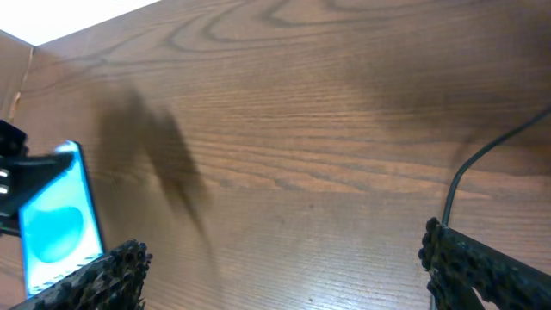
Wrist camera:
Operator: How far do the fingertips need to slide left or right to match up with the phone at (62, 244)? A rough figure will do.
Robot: About 204 millimeters to the left, I think.
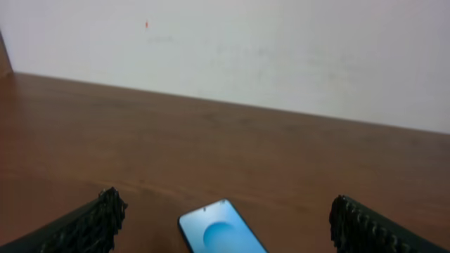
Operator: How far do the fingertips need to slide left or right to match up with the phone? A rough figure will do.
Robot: About 12 millimeters to the left, I think.
